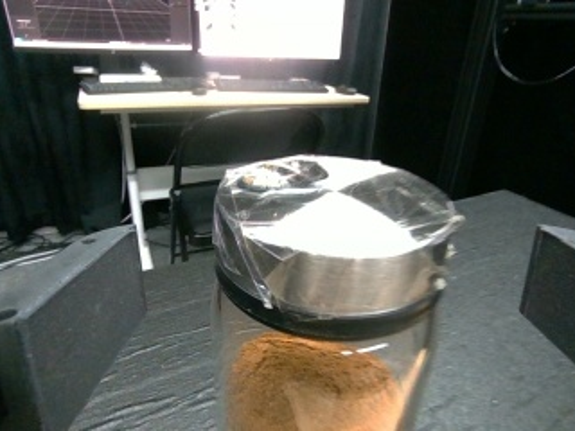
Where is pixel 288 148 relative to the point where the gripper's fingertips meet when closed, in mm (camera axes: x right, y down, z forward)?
(-7, -242, 1250)

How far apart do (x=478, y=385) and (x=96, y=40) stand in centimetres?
184.9

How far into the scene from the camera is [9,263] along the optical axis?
5.694 feet

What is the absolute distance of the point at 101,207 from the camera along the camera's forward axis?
1964mm

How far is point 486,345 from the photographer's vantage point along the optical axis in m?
0.205

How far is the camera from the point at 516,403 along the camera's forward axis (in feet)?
0.575

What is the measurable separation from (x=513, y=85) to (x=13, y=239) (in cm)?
217.1

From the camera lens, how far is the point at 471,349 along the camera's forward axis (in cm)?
20.3

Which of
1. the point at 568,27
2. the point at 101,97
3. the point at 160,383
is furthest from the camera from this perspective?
the point at 101,97

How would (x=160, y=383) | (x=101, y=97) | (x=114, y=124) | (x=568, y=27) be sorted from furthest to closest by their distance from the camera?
(x=114, y=124)
(x=101, y=97)
(x=568, y=27)
(x=160, y=383)

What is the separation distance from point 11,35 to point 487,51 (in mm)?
1670

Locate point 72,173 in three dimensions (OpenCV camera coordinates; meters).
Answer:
(-1.028, -0.202, 1.876)

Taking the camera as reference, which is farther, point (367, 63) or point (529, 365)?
point (367, 63)

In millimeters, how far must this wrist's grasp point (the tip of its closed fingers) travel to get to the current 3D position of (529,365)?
153

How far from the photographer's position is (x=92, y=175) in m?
1.893

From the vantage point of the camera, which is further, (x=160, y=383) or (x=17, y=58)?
(x=17, y=58)

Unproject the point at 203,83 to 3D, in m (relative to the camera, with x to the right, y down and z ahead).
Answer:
(-0.366, -0.580, 1.720)

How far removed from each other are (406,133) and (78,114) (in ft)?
4.785

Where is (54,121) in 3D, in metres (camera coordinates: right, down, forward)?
(-1.056, -0.428, 1.777)

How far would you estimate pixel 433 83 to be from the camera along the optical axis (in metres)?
1.202

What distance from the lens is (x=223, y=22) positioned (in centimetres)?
178.6

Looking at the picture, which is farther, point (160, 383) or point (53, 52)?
point (53, 52)

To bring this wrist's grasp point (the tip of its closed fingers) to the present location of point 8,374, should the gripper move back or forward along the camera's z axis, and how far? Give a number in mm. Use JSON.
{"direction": "back", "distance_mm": 54}

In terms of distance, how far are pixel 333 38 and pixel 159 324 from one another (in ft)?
6.626

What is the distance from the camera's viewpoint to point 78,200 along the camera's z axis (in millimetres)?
1931

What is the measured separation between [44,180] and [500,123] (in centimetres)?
195.2

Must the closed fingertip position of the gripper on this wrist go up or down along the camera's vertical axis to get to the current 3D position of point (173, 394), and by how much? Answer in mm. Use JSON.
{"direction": "down", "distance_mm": 73}
